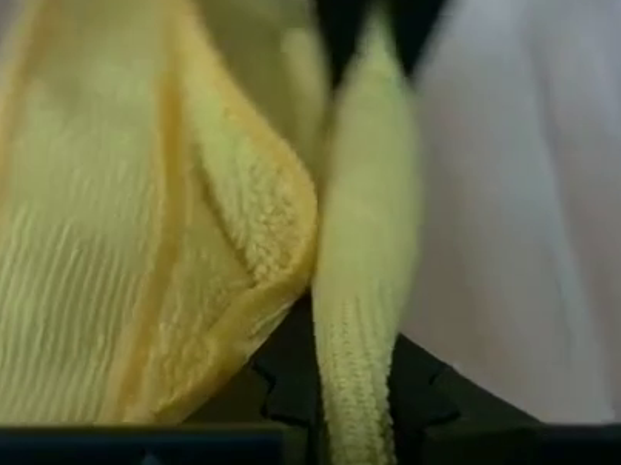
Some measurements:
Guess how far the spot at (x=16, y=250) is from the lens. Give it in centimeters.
8.7
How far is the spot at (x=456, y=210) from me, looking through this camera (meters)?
0.131
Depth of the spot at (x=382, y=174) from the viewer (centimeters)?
9.5
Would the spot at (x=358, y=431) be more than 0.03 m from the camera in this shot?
Yes
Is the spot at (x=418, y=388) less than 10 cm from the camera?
Yes
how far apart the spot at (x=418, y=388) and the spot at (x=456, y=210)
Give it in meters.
0.073
